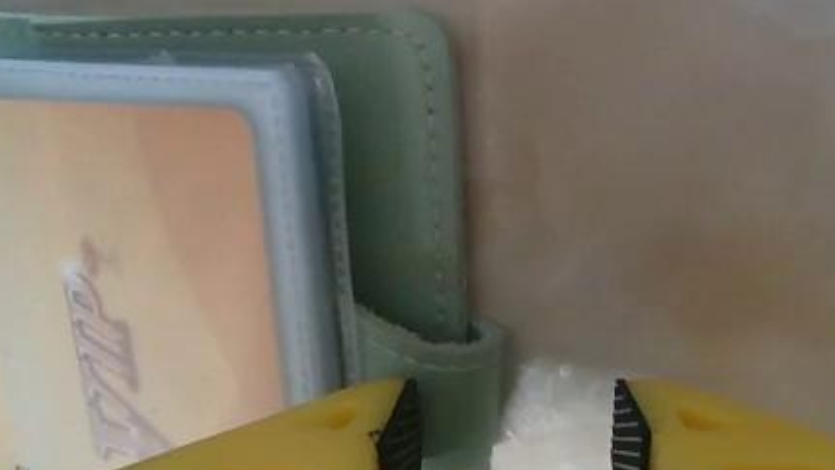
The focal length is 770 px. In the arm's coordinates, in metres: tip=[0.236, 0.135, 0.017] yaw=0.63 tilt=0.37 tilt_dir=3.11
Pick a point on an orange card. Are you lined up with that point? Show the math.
Orange card: pixel (106, 275)
Spot straight below the gripper: (540, 373)
Offset right in the image ≈ -0.053 m
Offset up in the image ≈ 0.016 m
Image right, in the arm's axes = (cos(yaw), sin(yaw)) = (cos(0.63), sin(0.63)) = (0.808, 0.589)
Image up, in the arm's axes = (-sin(yaw), cos(yaw)) = (-0.589, 0.808)
Move = offset right × image right + offset up × image up = -0.053 × (0.808, 0.589) + 0.016 × (-0.589, 0.808) = (-0.052, -0.018) m
New position = tip + move = (0.236, 0.135) + (-0.052, -0.018) = (0.184, 0.117) m
Distance to move = √((-0.052)² + (-0.018)²) = 0.055 m
Lined up (within 0.02 m)? 0.055 ≥ 0.02, so no
